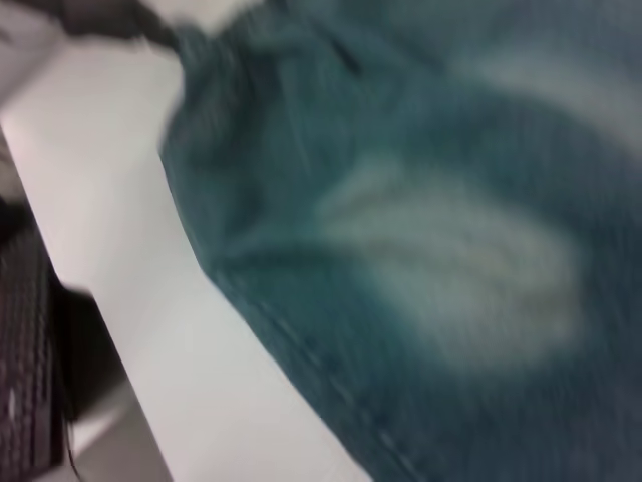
Can you tell how far the faded denim @ column 452, row 251 is from the camera (m)?
0.330 metres

Farther one, the spot at column 91, row 275 or the spot at column 310, row 325?
the spot at column 91, row 275

Q: distance between the spot at column 91, row 275 and the faded denim @ column 452, row 251 (m)?
0.319 metres

The spot at column 148, row 380 is how far from the camera (m)?
0.411 metres

